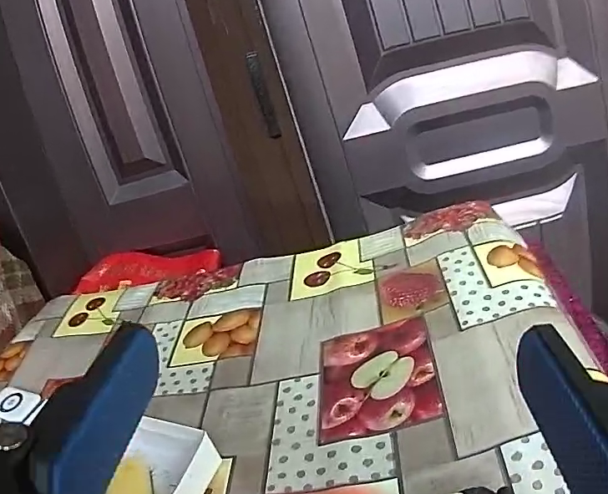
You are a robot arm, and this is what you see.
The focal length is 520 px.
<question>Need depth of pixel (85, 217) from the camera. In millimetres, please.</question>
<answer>About 1133 mm</answer>
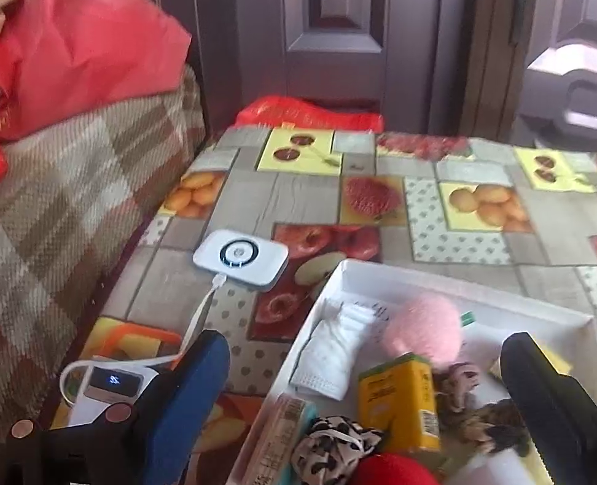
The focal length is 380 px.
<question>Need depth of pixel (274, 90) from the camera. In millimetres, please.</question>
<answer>About 850 mm</answer>
